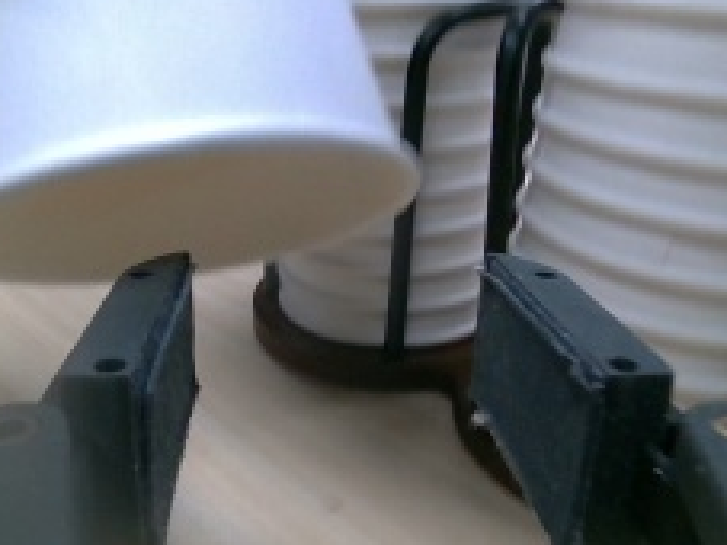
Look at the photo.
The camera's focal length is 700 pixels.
i need the depth for point (x=632, y=274)
(Unit: cm) A rough figure will do. Don't use digits.

Seventeen centimetres

If you stretched a string from point (x=148, y=341) straight to point (x=638, y=309), how long would it be in cm? A rough figure will do. Don't use digits.

Thirteen centimetres

Distance of point (x=241, y=540) from camera < 10 centimetres? True or false?

False

Which is nearer to the camera, would you say: point (x=318, y=440) or point (x=148, y=341)?

Point (x=148, y=341)

Which one is more distant from the lens: point (x=200, y=434) or point (x=638, y=309)?

Point (x=200, y=434)

From the camera's point of view, is point (x=488, y=466) more than 10 centimetres away? True or false?

True

How long would a straight line from point (x=488, y=466) to point (x=632, y=274) be in cm? A rough figure will do. Don't use digits.

Seven centimetres

How far does point (x=200, y=434) sit from point (x=241, y=540) in cm? A rough figure will do. Don't use digits.

Five centimetres

